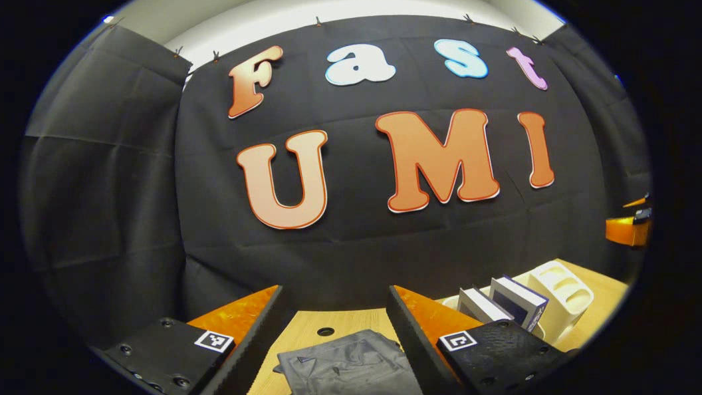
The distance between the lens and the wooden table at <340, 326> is 23.6 inches.
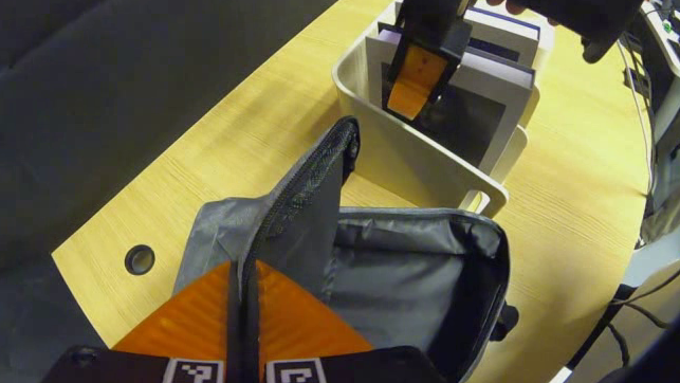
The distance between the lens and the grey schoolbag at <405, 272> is 16.1 inches.
